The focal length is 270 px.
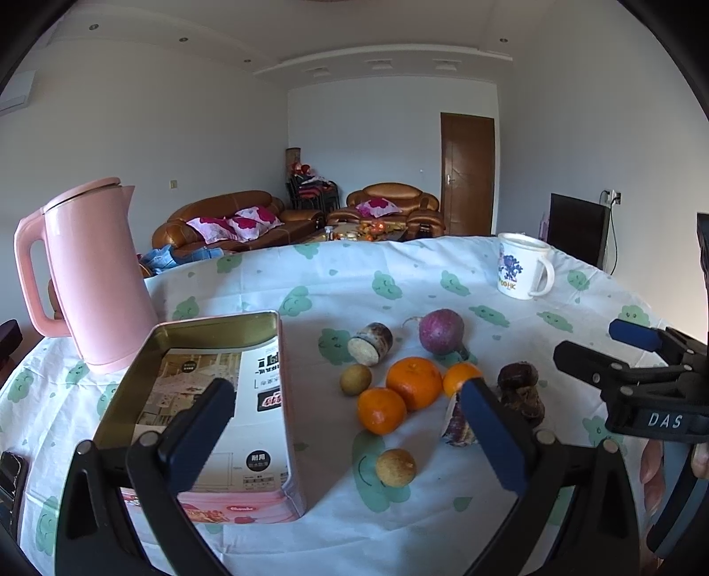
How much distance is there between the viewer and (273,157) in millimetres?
3809

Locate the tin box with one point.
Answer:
(199, 398)

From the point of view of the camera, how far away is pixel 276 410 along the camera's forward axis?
0.211 m

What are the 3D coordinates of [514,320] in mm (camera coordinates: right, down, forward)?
(239, 25, 333)

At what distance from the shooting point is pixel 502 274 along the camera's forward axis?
16.13 inches

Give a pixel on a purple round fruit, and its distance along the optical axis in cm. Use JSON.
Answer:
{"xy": [442, 331], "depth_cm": 25.8}

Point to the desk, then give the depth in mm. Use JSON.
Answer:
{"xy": [399, 275], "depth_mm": 450}

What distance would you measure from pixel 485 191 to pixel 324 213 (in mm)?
2588

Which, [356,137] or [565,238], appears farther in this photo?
[356,137]

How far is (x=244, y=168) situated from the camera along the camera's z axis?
10.601ft

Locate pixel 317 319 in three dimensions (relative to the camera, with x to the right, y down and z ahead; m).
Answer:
(-0.039, 0.021, 0.354)

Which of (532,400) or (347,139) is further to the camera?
(347,139)

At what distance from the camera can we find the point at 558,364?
4.89 inches

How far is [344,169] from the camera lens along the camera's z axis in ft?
13.449

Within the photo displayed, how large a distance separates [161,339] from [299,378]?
0.167m

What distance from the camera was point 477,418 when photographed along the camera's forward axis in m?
0.087

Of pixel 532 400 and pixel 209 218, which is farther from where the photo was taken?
pixel 209 218

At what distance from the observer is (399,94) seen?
130.84 inches

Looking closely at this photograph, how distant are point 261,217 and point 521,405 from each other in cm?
311.1

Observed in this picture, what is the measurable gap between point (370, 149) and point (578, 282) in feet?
13.889
